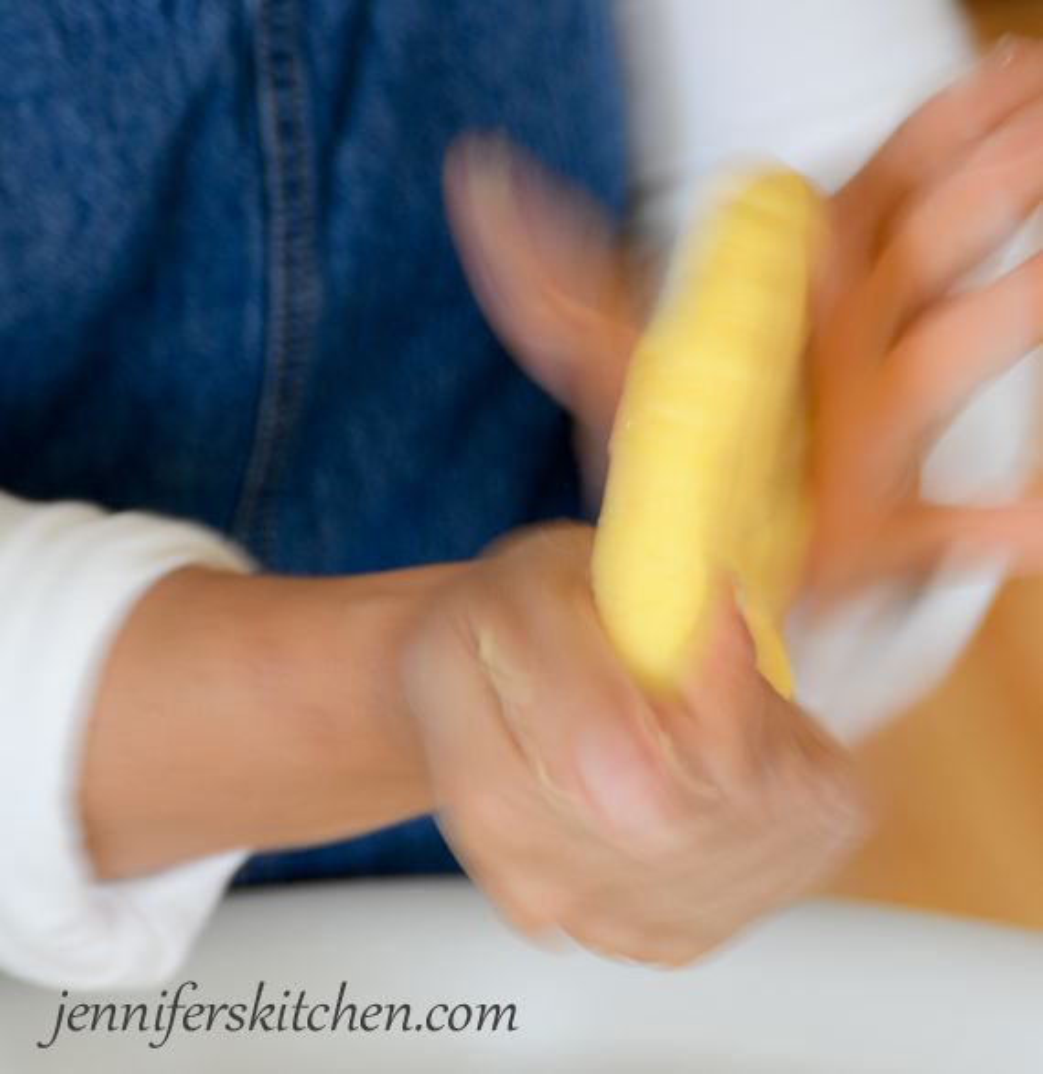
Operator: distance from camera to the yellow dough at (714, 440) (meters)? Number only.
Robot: 0.303
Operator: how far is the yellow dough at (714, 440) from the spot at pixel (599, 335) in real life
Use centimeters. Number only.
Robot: 11.7
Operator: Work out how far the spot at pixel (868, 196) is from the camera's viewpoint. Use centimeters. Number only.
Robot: 40.9
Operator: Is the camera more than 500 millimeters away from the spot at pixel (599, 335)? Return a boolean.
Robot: False
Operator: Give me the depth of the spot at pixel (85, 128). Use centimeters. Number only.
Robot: 42.5
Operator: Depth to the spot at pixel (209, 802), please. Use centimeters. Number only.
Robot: 37.7
